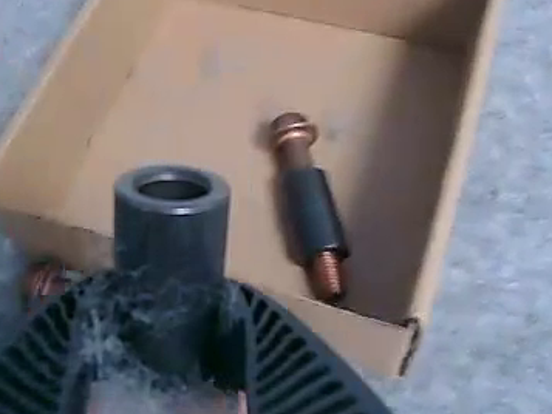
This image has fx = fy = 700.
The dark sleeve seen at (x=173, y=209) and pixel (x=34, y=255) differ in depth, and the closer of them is the dark sleeve seen at (x=173, y=209).
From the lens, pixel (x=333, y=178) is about 0.281 meters away.
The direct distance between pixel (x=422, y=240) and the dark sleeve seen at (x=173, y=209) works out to 0.178 meters.
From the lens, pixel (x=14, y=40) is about 0.330 meters away.
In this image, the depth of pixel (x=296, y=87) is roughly 0.304 meters.
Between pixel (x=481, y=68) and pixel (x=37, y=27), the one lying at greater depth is pixel (x=37, y=27).
